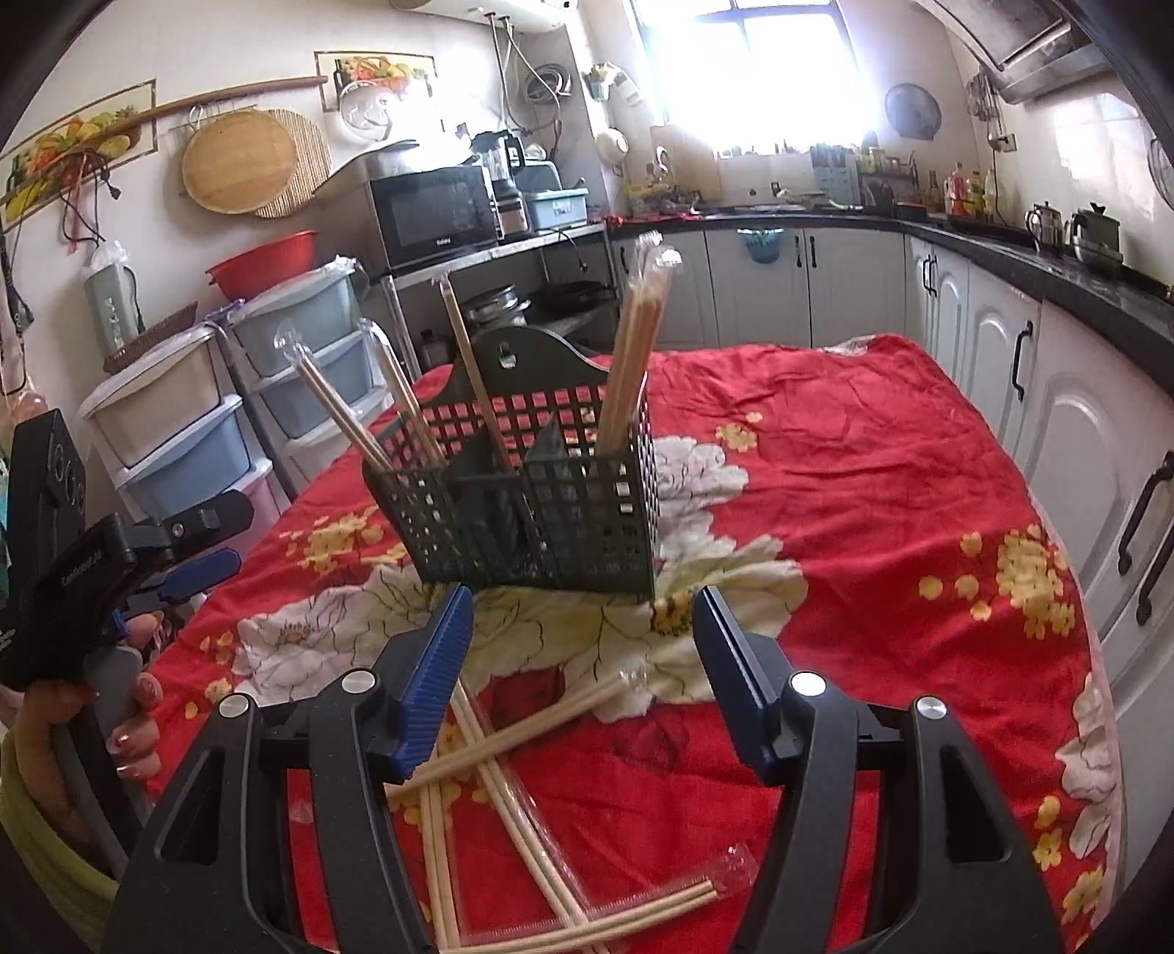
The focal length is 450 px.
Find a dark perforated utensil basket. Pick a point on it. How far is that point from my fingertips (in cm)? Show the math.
Where the fingertips would meet: at (586, 607), depth ≈ 12.9 cm
Dark perforated utensil basket: at (572, 518), depth ≈ 24.9 cm
Ahead = object depth − fingertip depth = 24.9 − 12.9 = 12.0 cm
Right of the fingertips ≈ -0.7 cm
Down from the fingertips ≈ -1.7 cm
Total distance = √(ahead² + right² + down²) = √(12.0² + (-0.7)² + (-1.7)²) = 12.1 cm
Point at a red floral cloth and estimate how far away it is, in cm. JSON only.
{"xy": [919, 571], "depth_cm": 21.4}
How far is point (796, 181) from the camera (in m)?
1.637
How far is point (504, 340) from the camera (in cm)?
27.5
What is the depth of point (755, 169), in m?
1.718
